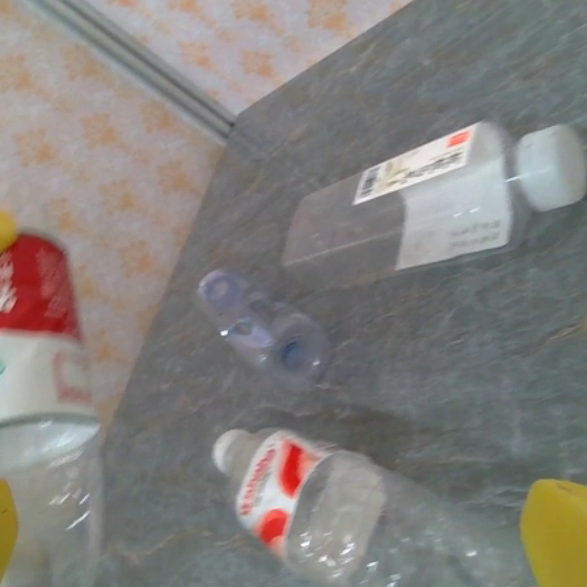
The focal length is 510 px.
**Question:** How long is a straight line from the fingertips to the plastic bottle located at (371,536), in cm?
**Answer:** 15.0 cm.

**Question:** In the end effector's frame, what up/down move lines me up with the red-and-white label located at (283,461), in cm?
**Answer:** 11.8 cm down.

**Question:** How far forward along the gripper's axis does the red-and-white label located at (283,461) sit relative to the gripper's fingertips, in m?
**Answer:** 0.140 m.

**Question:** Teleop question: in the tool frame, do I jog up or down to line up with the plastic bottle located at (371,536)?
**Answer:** Down.

